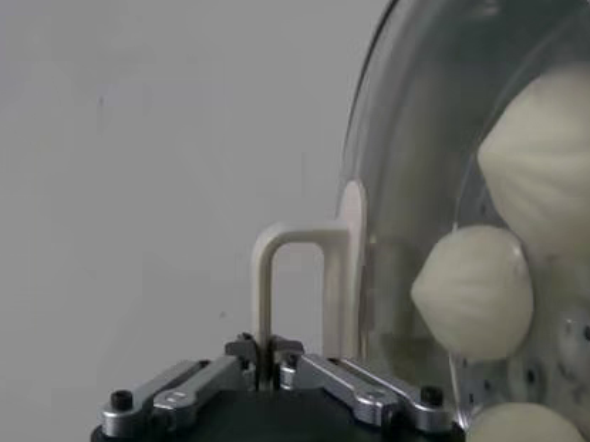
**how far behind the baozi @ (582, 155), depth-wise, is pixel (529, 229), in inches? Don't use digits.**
one inch

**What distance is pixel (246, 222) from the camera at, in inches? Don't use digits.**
twenty inches

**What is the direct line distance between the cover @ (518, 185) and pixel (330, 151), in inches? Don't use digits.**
twelve inches

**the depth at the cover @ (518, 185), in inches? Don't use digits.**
eight inches

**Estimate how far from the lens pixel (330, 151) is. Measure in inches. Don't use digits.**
twenty inches

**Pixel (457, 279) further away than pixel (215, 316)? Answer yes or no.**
no

